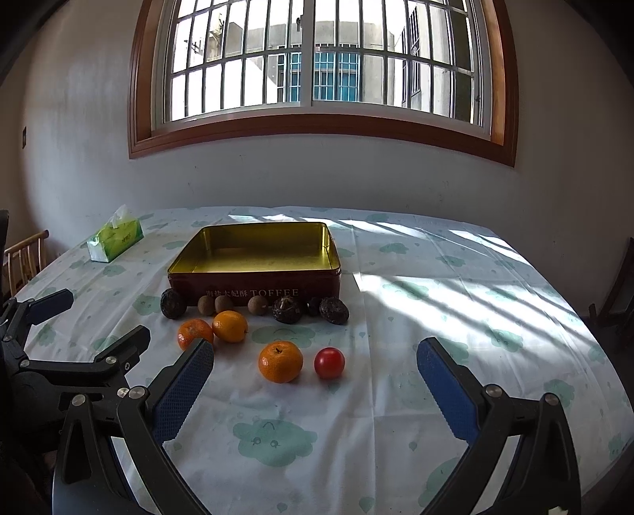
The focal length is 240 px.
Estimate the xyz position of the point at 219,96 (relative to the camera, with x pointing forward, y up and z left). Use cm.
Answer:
(81.5, 76.3, 42.3)

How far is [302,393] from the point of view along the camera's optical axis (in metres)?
0.20

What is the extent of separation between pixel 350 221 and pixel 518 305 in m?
0.43

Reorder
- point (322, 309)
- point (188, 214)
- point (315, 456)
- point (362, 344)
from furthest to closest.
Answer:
point (188, 214) → point (322, 309) → point (362, 344) → point (315, 456)

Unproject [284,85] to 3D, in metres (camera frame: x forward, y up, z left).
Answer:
(0.778, 0.743, 0.126)

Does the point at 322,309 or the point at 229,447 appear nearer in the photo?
the point at 229,447

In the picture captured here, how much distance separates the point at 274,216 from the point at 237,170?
11.95 inches

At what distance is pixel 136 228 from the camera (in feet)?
1.57

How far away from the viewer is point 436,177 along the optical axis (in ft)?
2.29

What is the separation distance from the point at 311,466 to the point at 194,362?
131mm

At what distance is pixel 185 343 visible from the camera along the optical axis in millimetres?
218

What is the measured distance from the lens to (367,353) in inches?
9.66

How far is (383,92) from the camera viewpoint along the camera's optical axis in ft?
2.47

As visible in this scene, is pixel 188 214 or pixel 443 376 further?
pixel 188 214

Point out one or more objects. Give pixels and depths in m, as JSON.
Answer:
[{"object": "table", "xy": [456, 277], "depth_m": 0.377}, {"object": "red tomato", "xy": [329, 363], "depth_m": 0.208}, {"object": "red toffee tin", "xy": [254, 279], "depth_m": 0.292}]

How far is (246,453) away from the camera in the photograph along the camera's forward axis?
0.15 metres

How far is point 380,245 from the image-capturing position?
0.48m

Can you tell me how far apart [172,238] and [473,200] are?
932mm
